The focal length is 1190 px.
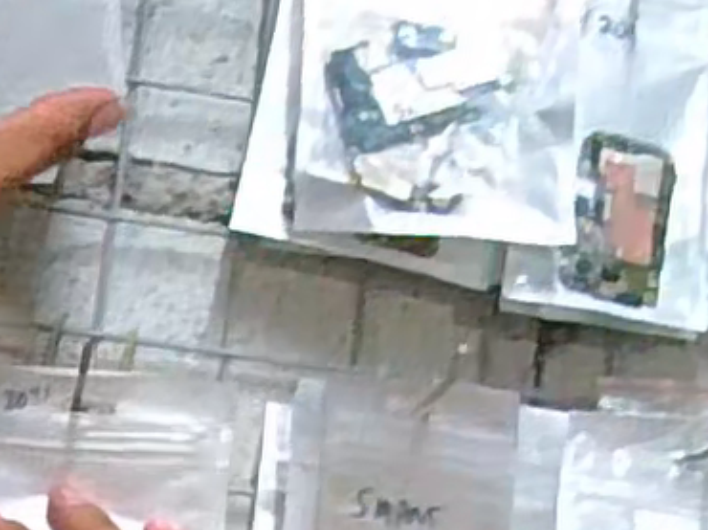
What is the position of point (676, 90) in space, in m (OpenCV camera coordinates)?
(0.128, -0.069, 0.489)

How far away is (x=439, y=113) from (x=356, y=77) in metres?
0.03

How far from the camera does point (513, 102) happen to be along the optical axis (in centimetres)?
45.4

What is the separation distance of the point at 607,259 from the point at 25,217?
9.24 inches

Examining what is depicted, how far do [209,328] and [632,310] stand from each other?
0.553ft

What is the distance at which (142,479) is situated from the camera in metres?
0.45

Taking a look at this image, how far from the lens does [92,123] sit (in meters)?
0.40

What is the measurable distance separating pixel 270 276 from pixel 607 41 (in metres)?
0.17

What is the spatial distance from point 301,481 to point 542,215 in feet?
0.44

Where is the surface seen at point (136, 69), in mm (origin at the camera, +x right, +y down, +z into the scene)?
(-94, -84, 511)

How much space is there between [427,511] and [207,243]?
15.6 centimetres

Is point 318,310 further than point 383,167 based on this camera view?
Yes

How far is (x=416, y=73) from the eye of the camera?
1.490 ft

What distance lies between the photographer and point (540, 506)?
1.300 ft

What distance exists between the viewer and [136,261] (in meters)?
0.49

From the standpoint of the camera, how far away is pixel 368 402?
429 millimetres

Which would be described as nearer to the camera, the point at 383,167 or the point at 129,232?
the point at 383,167

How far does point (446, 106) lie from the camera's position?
1.477ft

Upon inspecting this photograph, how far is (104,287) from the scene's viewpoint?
487 millimetres

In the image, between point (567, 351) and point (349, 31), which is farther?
point (567, 351)

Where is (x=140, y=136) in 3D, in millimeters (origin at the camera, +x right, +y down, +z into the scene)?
(-91, -54, 503)
